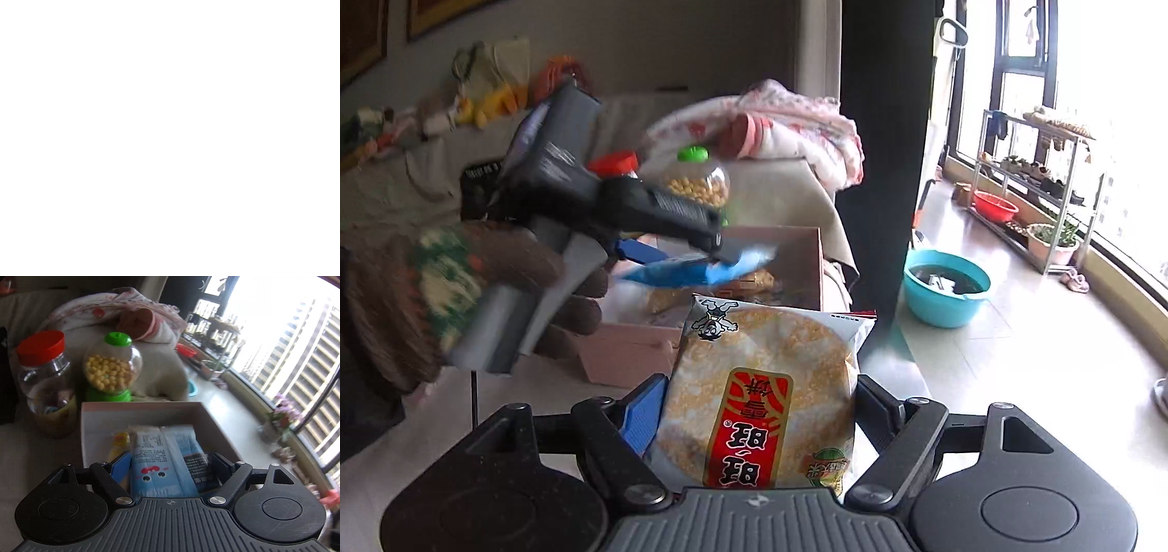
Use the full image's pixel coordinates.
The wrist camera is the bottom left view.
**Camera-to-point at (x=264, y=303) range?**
1.59 m.

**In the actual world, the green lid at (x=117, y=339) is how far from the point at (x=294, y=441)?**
1.98 m.

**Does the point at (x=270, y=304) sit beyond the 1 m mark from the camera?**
Yes.

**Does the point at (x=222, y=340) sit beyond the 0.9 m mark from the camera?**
Yes.

